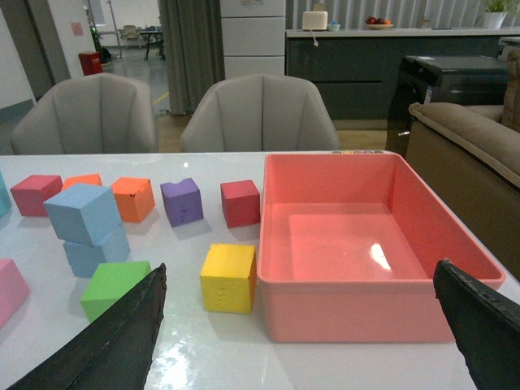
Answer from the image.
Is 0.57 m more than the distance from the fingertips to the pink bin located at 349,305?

Yes.

